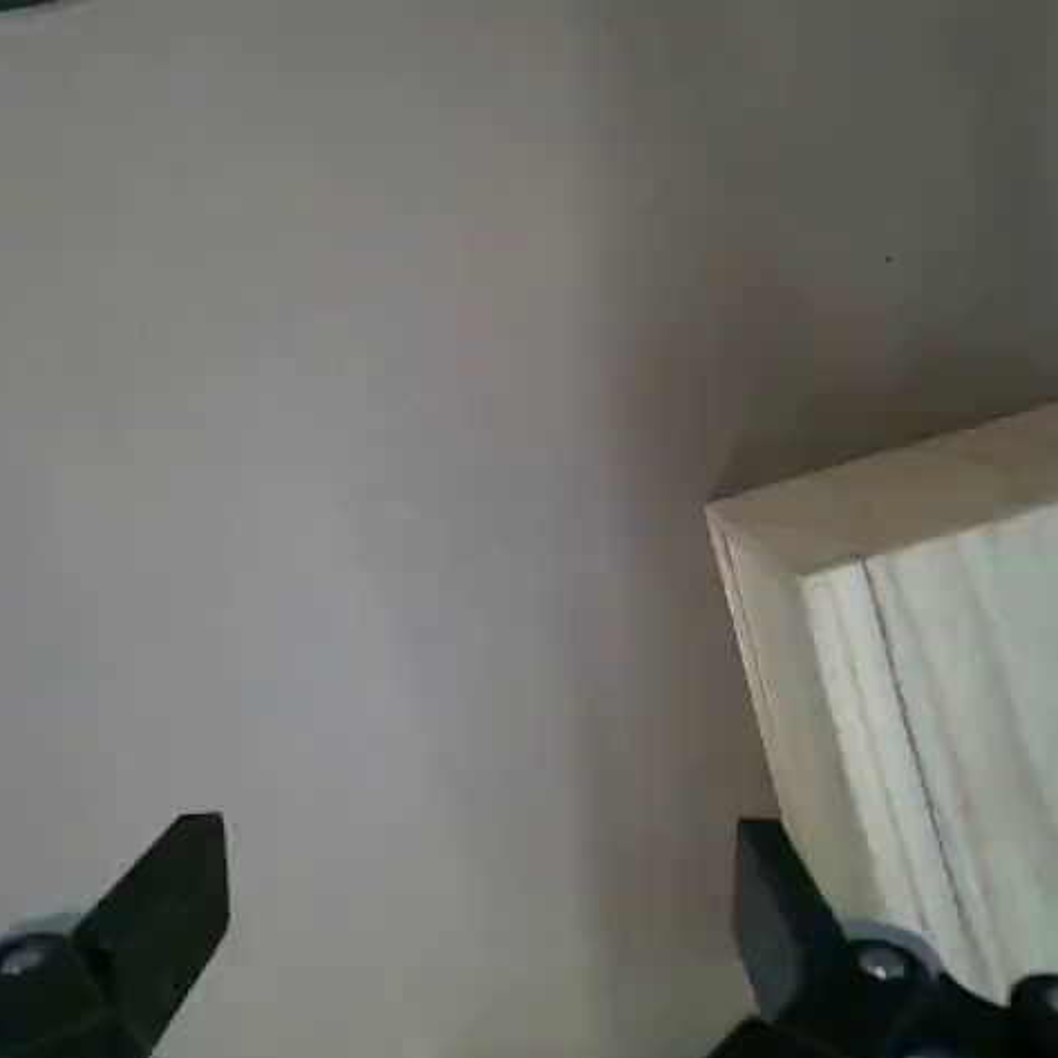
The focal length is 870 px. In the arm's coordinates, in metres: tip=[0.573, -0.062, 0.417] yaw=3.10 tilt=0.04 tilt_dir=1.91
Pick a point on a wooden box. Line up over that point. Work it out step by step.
Wooden box: at (987, 616)
Going straight down, the gripper lands at: (520, 522)
Error right in the image: about 0.204 m
Error up in the image: about -0.015 m
Image right, in the arm's axes = (cos(yaw), sin(yaw)) = (cos(3.10), sin(3.10)) = (-0.999, 0.042)
Image up, in the arm's axes = (-sin(yaw), cos(yaw)) = (-0.042, -0.999)
Move = error right * image right + error up * image up = 0.204 * (-0.999, 0.042) + (-0.015) * (-0.042, -0.999) = (-0.203, 0.024) m
Target = tip + move = (0.573, -0.062) + (-0.203, 0.024) = (0.370, -0.038) m
Distance to move = sqrt((-0.203)^2 + 0.024^2) = 0.204 m
Lined up before moving (within 0.02 m)? 0.204 >= 0.02, so no
